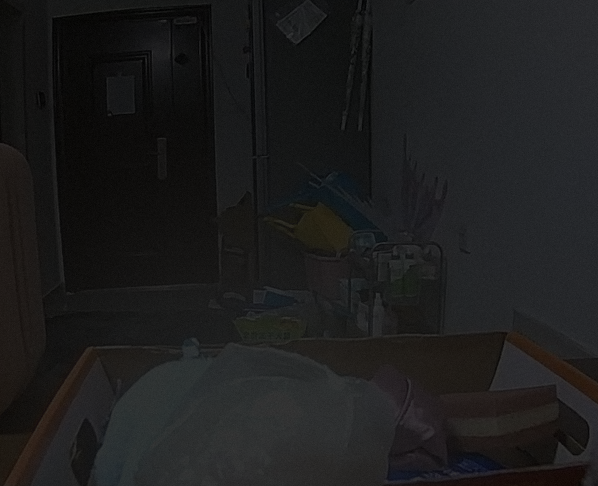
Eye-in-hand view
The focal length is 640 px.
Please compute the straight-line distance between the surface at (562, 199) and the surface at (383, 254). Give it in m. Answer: I'd say 0.78 m.
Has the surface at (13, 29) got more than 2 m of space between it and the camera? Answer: Yes
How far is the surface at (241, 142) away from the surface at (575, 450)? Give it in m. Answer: 4.61 m or so.
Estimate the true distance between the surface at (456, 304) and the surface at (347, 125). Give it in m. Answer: The distance is about 1.37 m.
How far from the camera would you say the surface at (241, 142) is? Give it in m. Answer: The surface at (241, 142) sits about 4.86 m away.
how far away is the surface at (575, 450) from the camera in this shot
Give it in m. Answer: Around 0.37 m.
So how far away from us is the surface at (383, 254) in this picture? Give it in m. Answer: Its depth is about 2.07 m.
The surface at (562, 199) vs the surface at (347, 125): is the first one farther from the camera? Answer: No
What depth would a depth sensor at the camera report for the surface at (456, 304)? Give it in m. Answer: The depth is 2.02 m.
